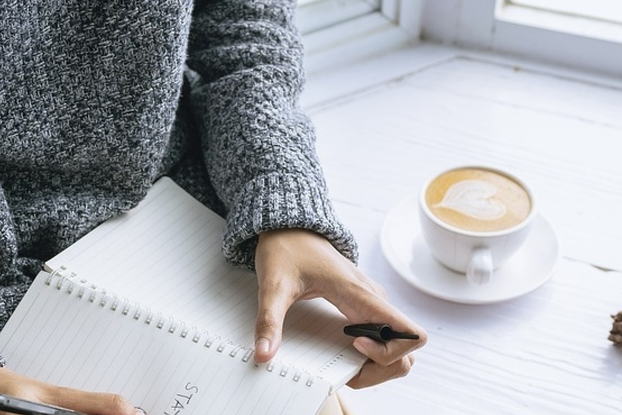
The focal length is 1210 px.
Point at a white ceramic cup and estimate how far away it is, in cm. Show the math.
Location: (473, 242)
Edges: (420, 229), (524, 241)
Apparent span = √((524 - 420)² + (241 - 229)²) = 105 px
Real span ≈ 8.8 cm
Depth = focal length × real span / apparent span = 1210 × 8.8 / 105 = 101.4 cm
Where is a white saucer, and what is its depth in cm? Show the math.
Location: (456, 282)
Edges: (381, 250), (552, 273)
Apparent span = √((552 - 381)² + (273 - 250)²) = 173 px
Real span ≈ 15.4 cm
Depth = focal length × real span / apparent span = 1210 × 15.4 / 173 = 107.7 cm
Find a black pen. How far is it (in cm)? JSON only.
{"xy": [25, 407], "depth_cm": 72.6}
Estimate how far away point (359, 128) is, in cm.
127.8
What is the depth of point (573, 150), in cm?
121.8
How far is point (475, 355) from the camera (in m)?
1.035
